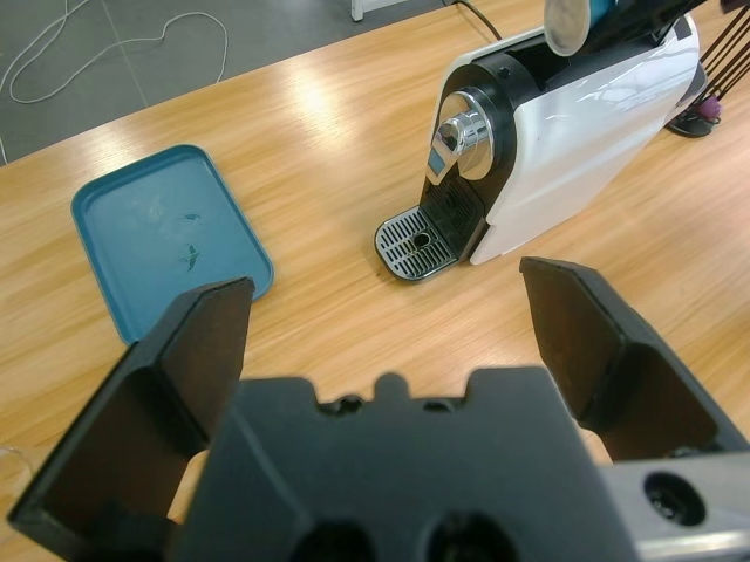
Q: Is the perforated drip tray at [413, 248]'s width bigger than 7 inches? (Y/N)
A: N
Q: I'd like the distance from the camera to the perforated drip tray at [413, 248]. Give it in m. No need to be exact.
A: 0.40 meters
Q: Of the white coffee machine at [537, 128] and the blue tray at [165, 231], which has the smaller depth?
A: the white coffee machine
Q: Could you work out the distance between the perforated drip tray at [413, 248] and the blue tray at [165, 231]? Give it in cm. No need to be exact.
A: 29 centimeters
